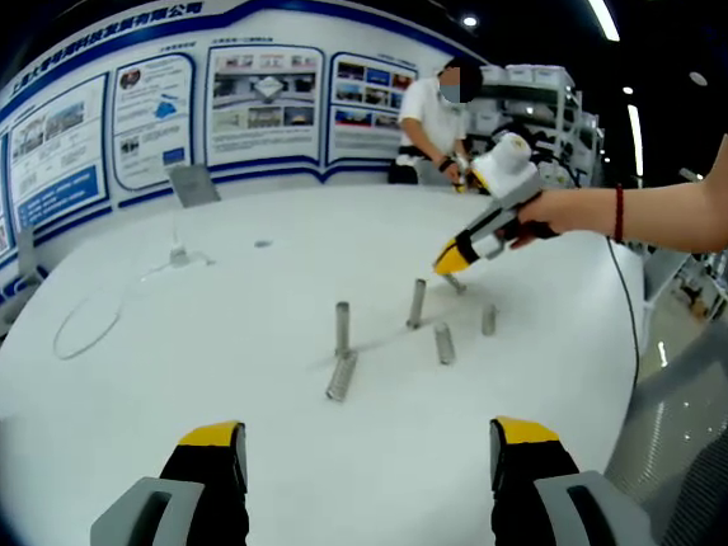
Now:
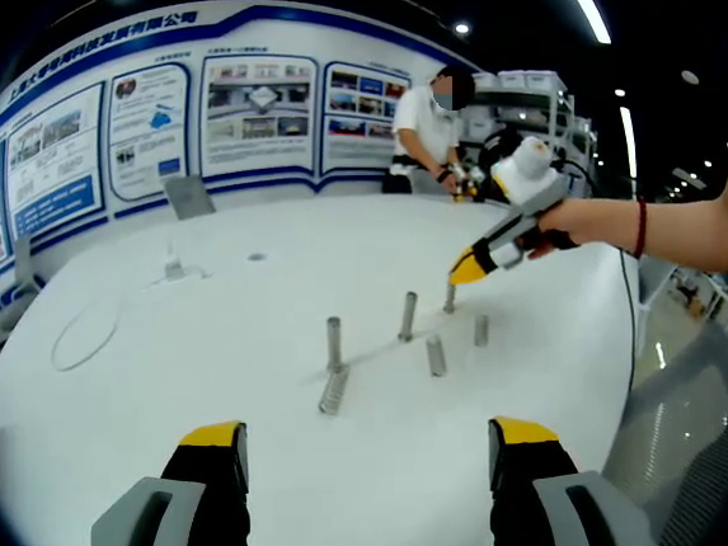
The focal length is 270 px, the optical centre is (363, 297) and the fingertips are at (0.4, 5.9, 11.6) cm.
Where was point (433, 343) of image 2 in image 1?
[442, 331]
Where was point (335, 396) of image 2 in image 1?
[343, 383]
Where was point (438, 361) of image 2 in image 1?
[447, 349]
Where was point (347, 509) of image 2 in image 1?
[351, 500]
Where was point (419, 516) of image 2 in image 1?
[422, 508]
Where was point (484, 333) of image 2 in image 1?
[491, 322]
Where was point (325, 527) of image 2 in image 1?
[329, 519]
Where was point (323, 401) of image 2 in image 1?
[330, 388]
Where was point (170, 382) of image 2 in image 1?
[173, 371]
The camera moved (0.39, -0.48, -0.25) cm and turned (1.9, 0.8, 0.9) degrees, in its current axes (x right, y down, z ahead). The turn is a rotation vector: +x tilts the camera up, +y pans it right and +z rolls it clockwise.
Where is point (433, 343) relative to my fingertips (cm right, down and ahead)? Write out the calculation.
Match in image 1: (442, 331)
Lens distortion: small
With the camera's turn undone = (442, 331) rotated by (-1.9, -0.8, -0.9) degrees = (439, 339)
Parallax in x = 439 - 433 = 6 px, too small to triangulate
Depth ≈ 28.7 cm
Right of the camera ≈ 7.8 cm
Down from the camera ≈ 5.1 cm
Offset = (right, down, depth) - fingertips = (7.8, 5.1, 28.7) - (0.4, 5.9, 11.6) = (7.4, -0.8, 17.1) cm
Would closing now pinch that exact spot? no
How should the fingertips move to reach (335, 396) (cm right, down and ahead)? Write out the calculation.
Match in image 1: (343, 383)
Lens distortion: small
With the camera's turn undone = (343, 383) rotated by (-1.9, -0.8, -0.9) degrees = (340, 393)
Parallax in x = 340 - 335 = 5 px, too small to triangulate
Depth ≈ 22.6 cm
Right of the camera ≈ -2.4 cm
Down from the camera ≈ 8.7 cm
Offset = (right, down, depth) - fingertips = (-2.4, 8.7, 22.6) - (0.4, 5.9, 11.6) = (-2.8, 2.8, 11.0) cm
Would closing now pinch that exact spot? no
